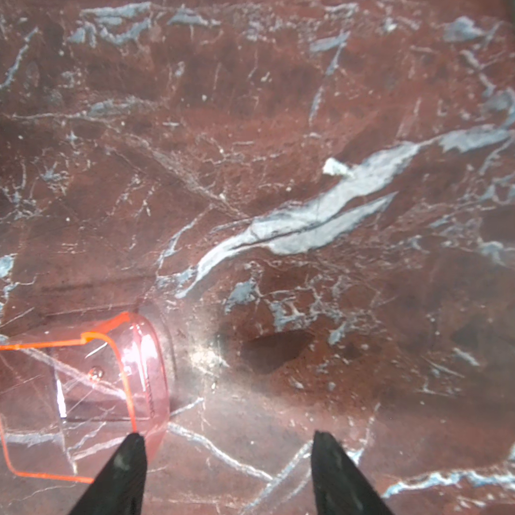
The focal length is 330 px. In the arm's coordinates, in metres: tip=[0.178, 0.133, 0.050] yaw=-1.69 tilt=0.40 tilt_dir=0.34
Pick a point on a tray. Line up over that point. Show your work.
Tray: at (77, 400)
Going straight down, the gripper lands at: (247, 381)
Offset right in the image ≈ -0.081 m
Offset up in the image ≈ -0.016 m
Image right, in the arm's axes = (cos(yaw), sin(yaw)) = (cos(-1.69), sin(-1.69)) = (-0.119, -0.993)
Image up, in the arm's axes = (-sin(yaw), cos(yaw)) = (0.993, -0.119)
Move = offset right × image right + offset up × image up = -0.081 × (-0.119, -0.993) + (-0.016) × (0.993, -0.119) = (-0.006, 0.082) m
New position = tip + move = (0.178, 0.133) + (-0.006, 0.082) = (0.172, 0.215) m
Distance to move = √((-0.006)² + 0.082²) = 0.082 m
Already lined up (within 0.02 m)? 0.082 ≥ 0.02, so no
